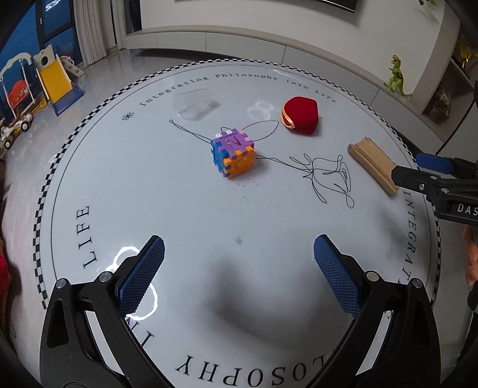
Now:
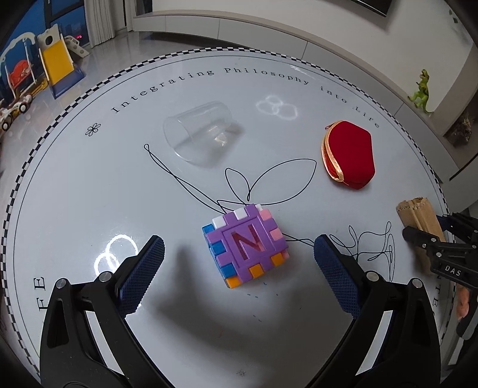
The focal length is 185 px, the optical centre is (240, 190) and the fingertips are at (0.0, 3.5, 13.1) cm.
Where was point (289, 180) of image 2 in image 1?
[259, 131]
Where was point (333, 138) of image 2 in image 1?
[287, 105]
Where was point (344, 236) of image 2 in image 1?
[300, 158]
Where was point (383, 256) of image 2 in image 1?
[337, 174]
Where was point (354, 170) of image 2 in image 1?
[301, 120]
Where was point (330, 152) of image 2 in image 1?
[285, 113]
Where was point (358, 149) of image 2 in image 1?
[304, 109]
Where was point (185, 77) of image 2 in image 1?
[188, 82]
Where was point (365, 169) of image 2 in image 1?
[309, 119]
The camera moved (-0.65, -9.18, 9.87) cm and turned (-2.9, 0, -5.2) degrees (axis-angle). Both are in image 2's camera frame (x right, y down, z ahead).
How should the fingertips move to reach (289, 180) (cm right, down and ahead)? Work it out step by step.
In image 1: (259, 131)
Lens distortion: too large to triangulate
Depth by eye ≈ 16.7 cm
Right of the camera = (x - centre x) × depth / focal length = (289 - 240) × 16.7 / 185 = 4.4 cm
Down from the camera = (y - centre y) × depth / focal length = (180 - 190) × 16.7 / 185 = -0.9 cm
From the fingertips = (right, down, depth) - fingertips = (4.4, -0.9, 16.7) - (0.0, 3.5, 13.1) = (4.4, -4.4, 3.6) cm
Between the fingers? no
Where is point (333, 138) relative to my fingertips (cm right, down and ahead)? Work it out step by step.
In image 1: (287, 105)
Lens distortion: too large to triangulate
Depth by eye ≈ 17.1 cm
Right of the camera ≈ 9.8 cm
Down from the camera ≈ -5.5 cm
From the fingertips = (right, down, depth) - fingertips = (9.8, -5.5, 17.1) - (0.0, 3.5, 13.1) = (9.8, -9.0, 4.0) cm
Between the fingers? no
